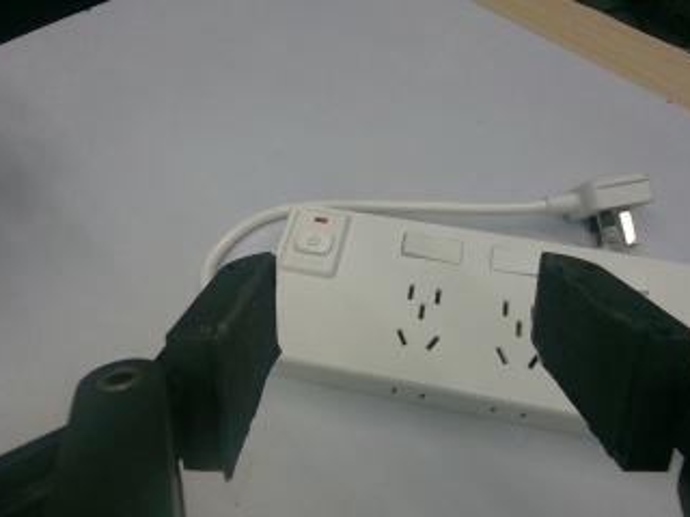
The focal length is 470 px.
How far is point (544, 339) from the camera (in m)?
0.10
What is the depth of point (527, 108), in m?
0.33
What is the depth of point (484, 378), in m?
0.20
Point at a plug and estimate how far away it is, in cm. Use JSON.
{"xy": [600, 201], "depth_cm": 23.9}
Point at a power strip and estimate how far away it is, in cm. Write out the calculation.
Position in the image: (406, 294)
Edge pixels: (487, 414), (515, 237)
Size in the image = √((515 − 487)² + (414 − 237)²) = 179 px
Physical size ≈ 8.8 cm
Depth = focal length × physical size / size in the image = 470 × 8.8 / 179 = 23.1 cm
